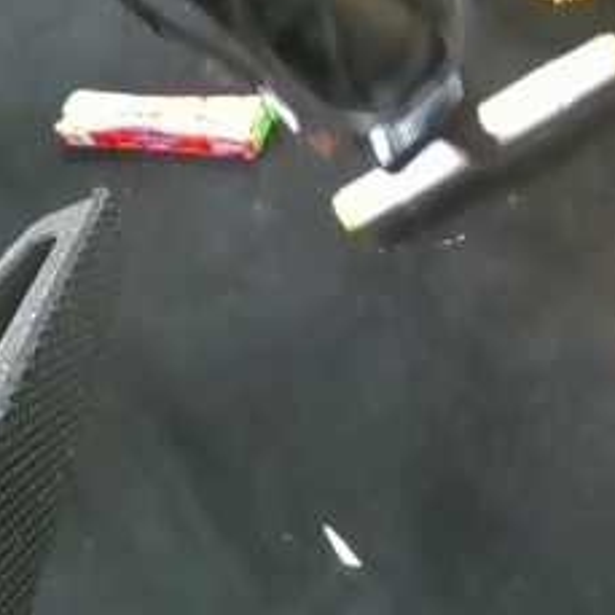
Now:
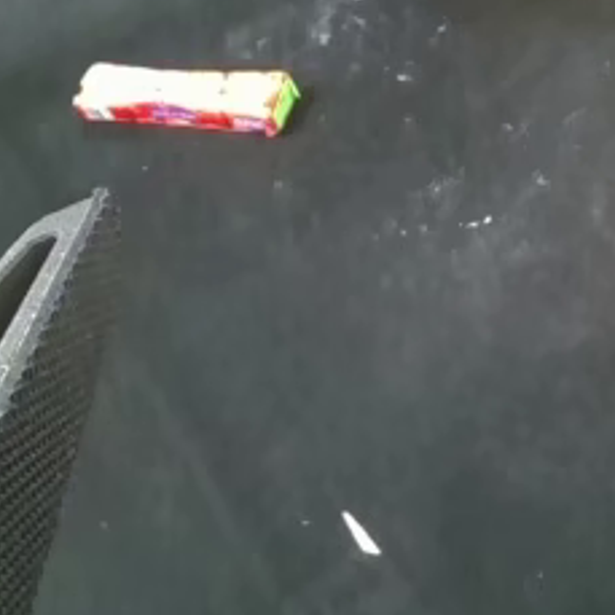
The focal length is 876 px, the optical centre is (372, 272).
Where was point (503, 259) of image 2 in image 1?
[477, 275]
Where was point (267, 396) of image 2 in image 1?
[248, 413]
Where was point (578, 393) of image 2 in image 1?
[551, 404]
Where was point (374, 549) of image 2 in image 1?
[355, 560]
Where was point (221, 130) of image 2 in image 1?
[201, 153]
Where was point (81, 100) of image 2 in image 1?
[63, 126]
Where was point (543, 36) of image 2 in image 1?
[513, 58]
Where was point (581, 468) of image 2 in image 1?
[555, 477]
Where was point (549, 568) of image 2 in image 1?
[525, 575]
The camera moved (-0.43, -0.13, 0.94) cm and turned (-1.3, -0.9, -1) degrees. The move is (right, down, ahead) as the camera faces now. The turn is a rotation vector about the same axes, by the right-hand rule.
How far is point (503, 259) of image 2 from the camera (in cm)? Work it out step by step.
Match in image 1: (477, 275)
Lens distortion: small
Without the rotation = (477, 275) rotated by (1.3, 0.9, 1) degrees = (491, 257)
Parallax in x = 491 - 503 = -12 px
Pixels from centre = 491 - 372 = 119 px
Depth = (focal length * move right - pixels from centre * move ahead) / parallax = (876 * (-0.43) - 119 * 0.94) / (-12) = (-376.68 - 111.86) / (-12) = -488.54 / (-12) = 40.7 cm
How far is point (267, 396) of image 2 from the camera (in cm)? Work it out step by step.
Match in image 1: (248, 413)
Lens distortion: small
Without the rotation = (248, 413) rotated by (1.3, 0.9, 1) degrees = (260, 390)
Parallax in x = 260 - 267 = -7 px, too small to triangulate
Depth by eye ≈ 40.0 cm
